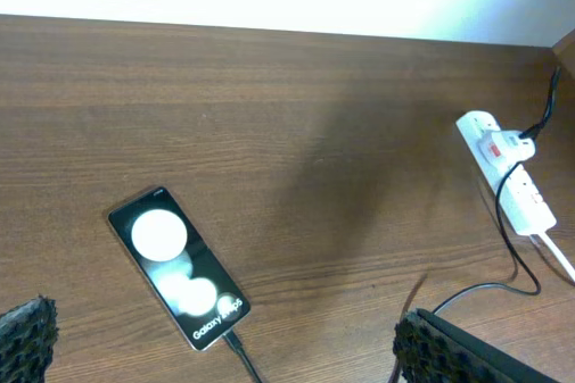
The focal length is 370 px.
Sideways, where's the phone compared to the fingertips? Left by 0.045 metres
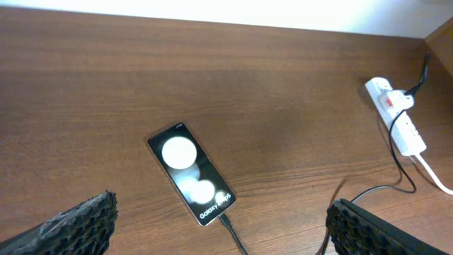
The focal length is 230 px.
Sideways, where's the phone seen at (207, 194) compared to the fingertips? Left by 0.031 metres
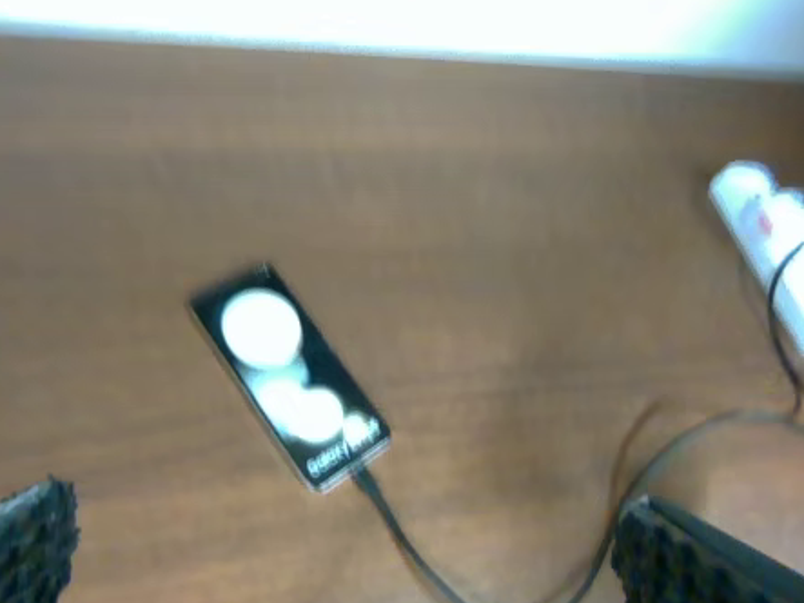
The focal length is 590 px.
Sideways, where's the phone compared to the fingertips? Left by 0.028 metres
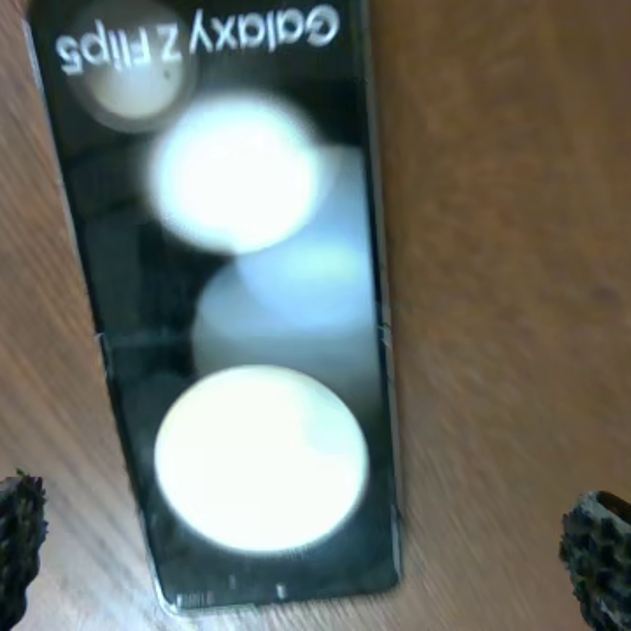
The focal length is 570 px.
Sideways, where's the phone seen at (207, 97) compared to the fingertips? Left by 0.023 metres
